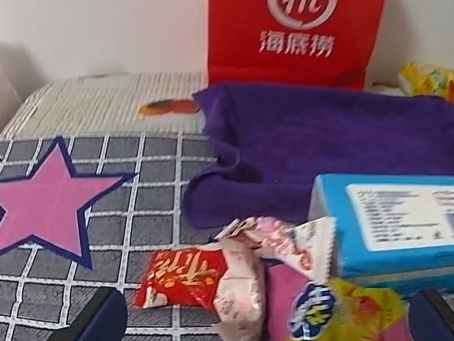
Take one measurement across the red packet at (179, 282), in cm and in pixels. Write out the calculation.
Physical size ~ 4.1 cm
Edges: (178, 305), (182, 247)
Size in pixels = sqrt((182 - 178)**2 + (305 - 247)**2) = 58 px
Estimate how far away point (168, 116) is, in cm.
44.1
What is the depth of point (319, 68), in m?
0.467
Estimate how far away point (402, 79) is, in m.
0.575
